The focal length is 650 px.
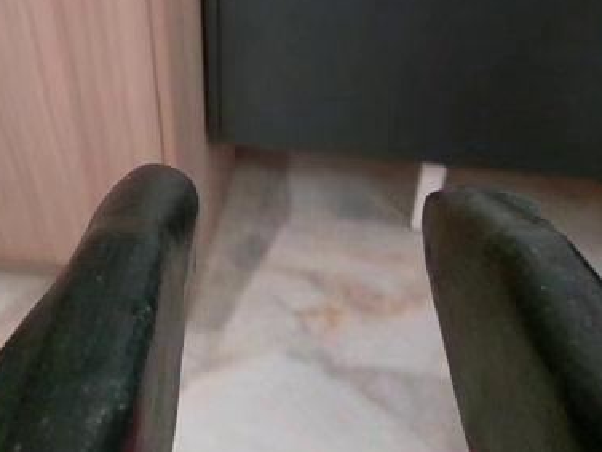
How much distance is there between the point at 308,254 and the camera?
1.114m

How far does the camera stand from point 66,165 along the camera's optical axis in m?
0.813

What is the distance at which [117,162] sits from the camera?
2.634ft

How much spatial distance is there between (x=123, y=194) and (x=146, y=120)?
693 mm

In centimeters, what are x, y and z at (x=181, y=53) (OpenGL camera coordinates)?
(-14.3, 20.7, -75.6)

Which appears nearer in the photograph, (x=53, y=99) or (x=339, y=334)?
(x=53, y=99)

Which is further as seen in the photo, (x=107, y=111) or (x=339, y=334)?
(x=339, y=334)

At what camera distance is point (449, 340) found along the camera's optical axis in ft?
0.329

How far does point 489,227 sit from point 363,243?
41.80 inches

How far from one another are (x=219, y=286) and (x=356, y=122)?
0.346 meters

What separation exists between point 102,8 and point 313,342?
56.6cm

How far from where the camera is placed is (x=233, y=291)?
104.2 cm

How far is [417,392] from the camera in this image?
0.938m

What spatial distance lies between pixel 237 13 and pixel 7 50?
28.9cm

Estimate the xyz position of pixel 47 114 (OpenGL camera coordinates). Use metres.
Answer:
(-0.307, 0.135, -0.761)

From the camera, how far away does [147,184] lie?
0.092m

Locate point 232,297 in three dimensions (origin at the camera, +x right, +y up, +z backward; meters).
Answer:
(-0.109, -0.112, -1.034)

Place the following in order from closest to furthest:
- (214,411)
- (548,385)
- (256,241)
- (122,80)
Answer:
(548,385)
(122,80)
(214,411)
(256,241)

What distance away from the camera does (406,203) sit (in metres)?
1.230

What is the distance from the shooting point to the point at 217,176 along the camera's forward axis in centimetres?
107.6

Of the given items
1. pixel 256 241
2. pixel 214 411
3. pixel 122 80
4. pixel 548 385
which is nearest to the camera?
pixel 548 385

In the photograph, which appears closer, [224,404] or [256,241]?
[224,404]

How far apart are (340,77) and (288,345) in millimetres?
398
